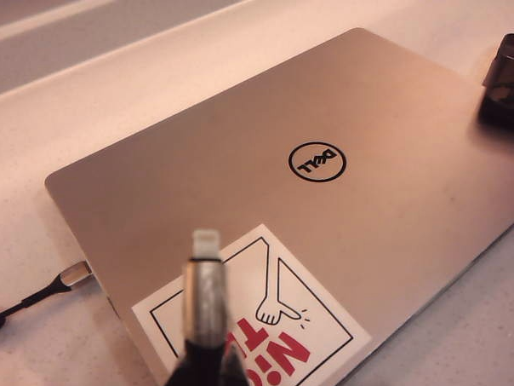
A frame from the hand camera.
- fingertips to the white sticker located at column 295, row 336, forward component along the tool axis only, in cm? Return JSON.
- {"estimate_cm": 7.5}
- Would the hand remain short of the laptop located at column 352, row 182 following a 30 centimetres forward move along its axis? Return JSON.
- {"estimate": false}
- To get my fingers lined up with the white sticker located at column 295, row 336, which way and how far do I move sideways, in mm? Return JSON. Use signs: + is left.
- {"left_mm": -32}
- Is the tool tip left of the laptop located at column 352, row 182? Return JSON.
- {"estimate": true}
